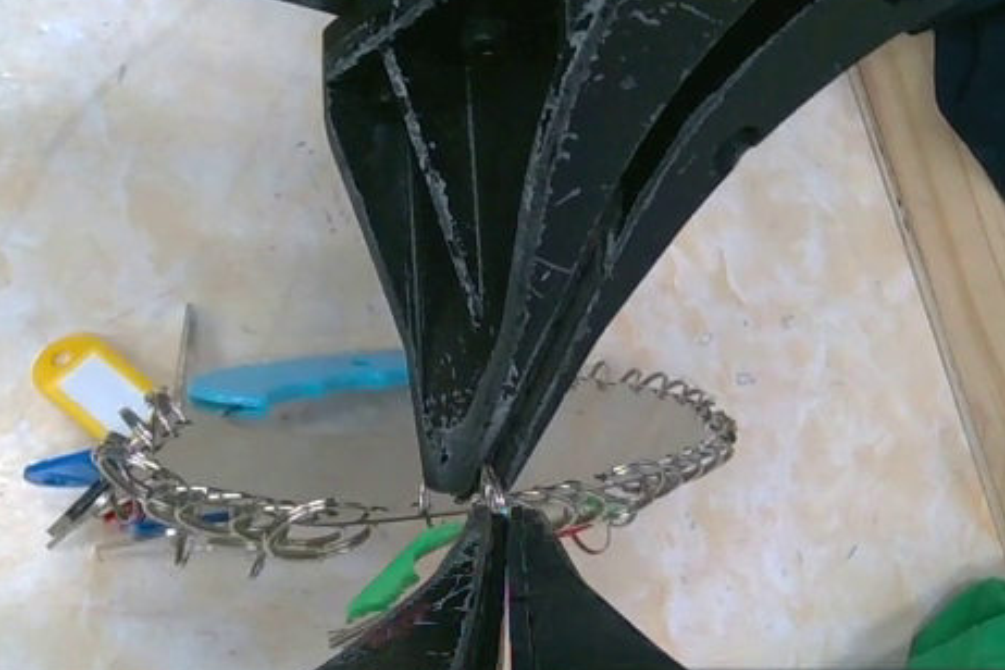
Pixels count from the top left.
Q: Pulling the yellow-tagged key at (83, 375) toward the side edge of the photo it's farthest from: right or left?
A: right
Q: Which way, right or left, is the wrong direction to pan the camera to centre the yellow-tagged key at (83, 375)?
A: right
